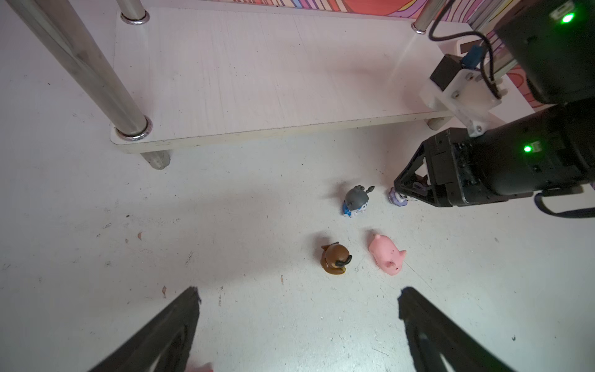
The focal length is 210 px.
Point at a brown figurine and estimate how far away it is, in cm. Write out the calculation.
Position in the image: (333, 257)
Edges: (335, 274), (337, 242)
Span in the image = √((337 − 335)² + (274 − 242)²) = 32 px
Actual span ≈ 3.3 cm
Distance from the camera = focal length × actual span / span in the image = 210 × 3.3 / 32 = 21.7 cm
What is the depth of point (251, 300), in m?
0.226
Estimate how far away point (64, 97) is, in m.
0.269
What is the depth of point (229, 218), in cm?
25.4
